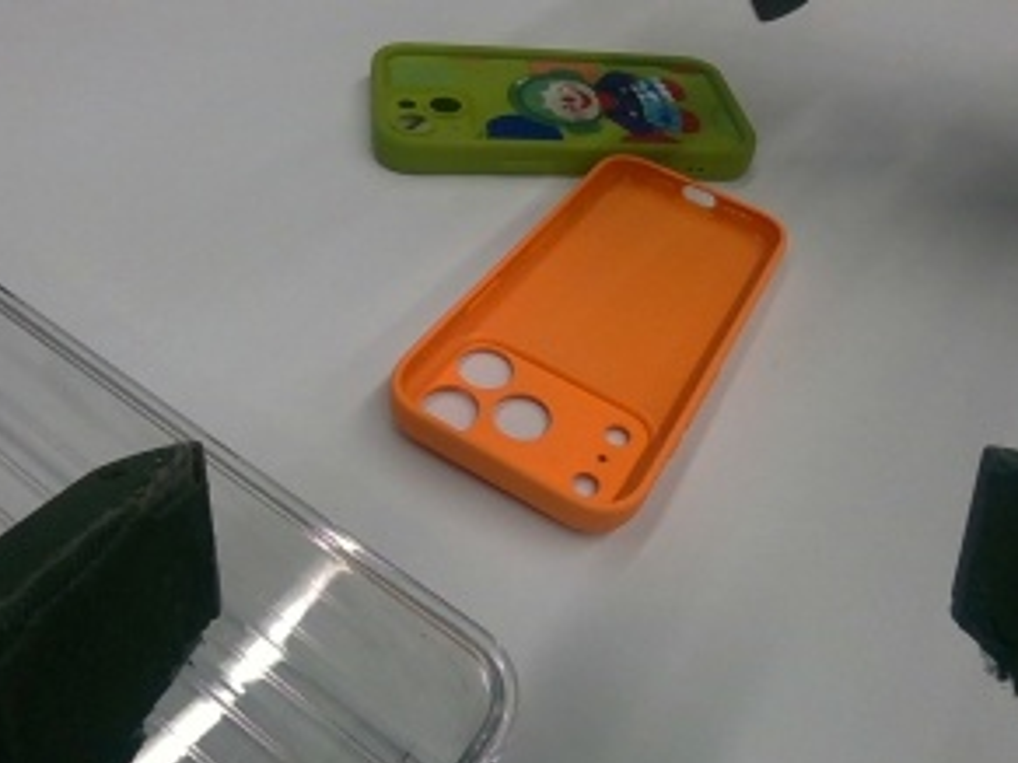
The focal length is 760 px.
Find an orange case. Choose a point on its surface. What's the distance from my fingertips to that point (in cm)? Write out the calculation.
Where the fingertips would meet: at (582, 470), depth ≈ 11.4 cm
Orange case: at (557, 376), depth ≈ 22.8 cm
Ahead = object depth - fingertip depth = 22.8 - 11.4 = 11.4 cm
Right of the fingertips ≈ 0.2 cm
Down from the fingertips ≈ -2.1 cm
Total distance = sqrt(ahead^2 + right^2 + down^2) = sqrt(11.4^2 + 0.2^2 + (-2.1)^2) = 11.6 cm
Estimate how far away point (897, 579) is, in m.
0.204
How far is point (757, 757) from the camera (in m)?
0.171
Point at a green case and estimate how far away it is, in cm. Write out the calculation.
Pixel: (484, 110)
Edges: (372, 107), (742, 112)
Size in the image = sqrt((742 - 372)^2 + (112 - 107)^2) = 370 px
True size ≈ 15.2 cm
Distance from the camera = focal length * true size / size in the image = 760 * 15.2 / 370 = 31.2 cm
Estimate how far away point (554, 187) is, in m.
0.287
